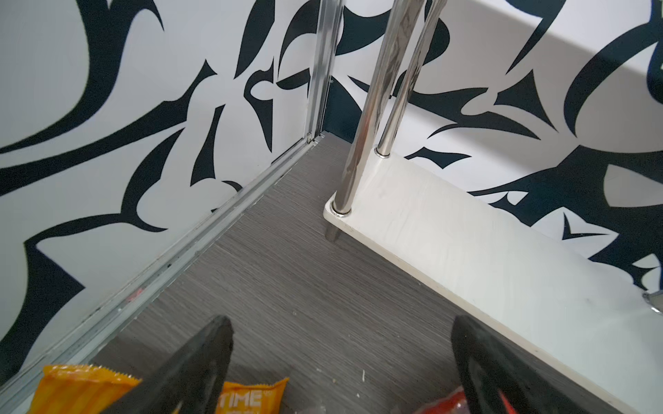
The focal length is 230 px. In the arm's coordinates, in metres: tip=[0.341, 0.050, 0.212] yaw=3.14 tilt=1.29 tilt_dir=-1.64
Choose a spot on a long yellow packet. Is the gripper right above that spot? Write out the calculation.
Long yellow packet: pixel (77, 388)
Going straight down, the gripper lands at: (293, 408)
Offset right in the picture ≈ -0.165 m
Offset up in the picture ≈ 0.004 m
Picture right, in the arm's axes = (cos(yaw), sin(yaw)) = (cos(3.14), sin(3.14)) = (-1.000, 0.002)
Picture up, in the arm's axes = (-sin(yaw), cos(yaw)) = (-0.002, -1.000)
Move = offset right · picture right + offset up · picture up = -0.165 · (-1.000, 0.002) + 0.004 · (-0.002, -1.000) = (0.165, -0.004) m
New position = tip + move = (0.341, 0.050) + (0.165, -0.004) = (0.506, 0.046) m
Length of the move = √(0.165² + (-0.004)²) = 0.165 m
Lined up (within 0.02 m)? 0.165 ≥ 0.02, so no
